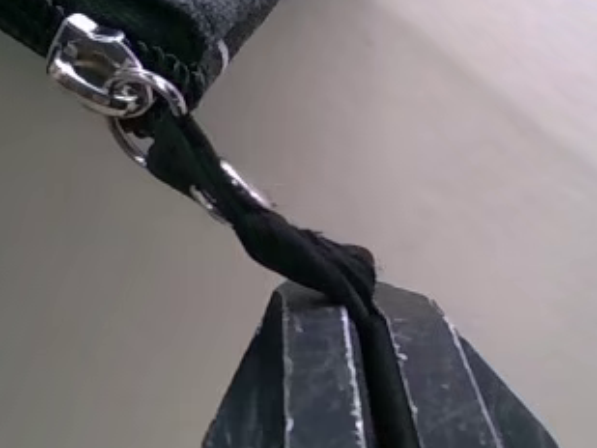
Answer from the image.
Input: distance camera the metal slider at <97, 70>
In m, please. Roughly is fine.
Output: 0.09 m, roughly.
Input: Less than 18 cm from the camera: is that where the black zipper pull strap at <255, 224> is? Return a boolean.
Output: True
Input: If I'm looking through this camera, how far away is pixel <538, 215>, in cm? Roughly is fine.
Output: Roughly 17 cm from the viewpoint.
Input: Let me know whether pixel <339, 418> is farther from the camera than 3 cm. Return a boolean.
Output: True
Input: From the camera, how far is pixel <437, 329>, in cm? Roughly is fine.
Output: Roughly 8 cm.
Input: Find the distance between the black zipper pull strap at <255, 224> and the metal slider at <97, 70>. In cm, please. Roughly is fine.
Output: 3 cm
